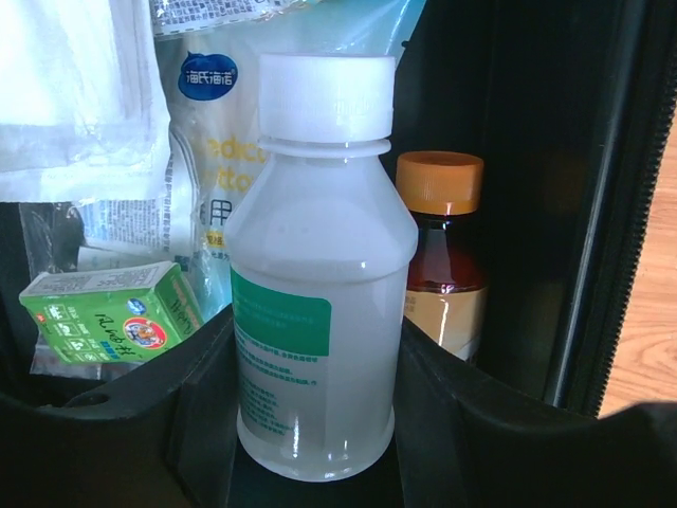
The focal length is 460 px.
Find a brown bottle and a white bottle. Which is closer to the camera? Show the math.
Brown bottle: at (440, 175), depth ~ 14.2 cm
White bottle: at (318, 230), depth ~ 9.5 cm
Comparison: 9.5 < 14.2
Closer: white bottle
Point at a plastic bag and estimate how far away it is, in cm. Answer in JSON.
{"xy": [32, 111], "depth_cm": 13.4}
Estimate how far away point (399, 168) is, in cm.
15.1
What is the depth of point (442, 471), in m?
0.080
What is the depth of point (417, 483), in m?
0.101
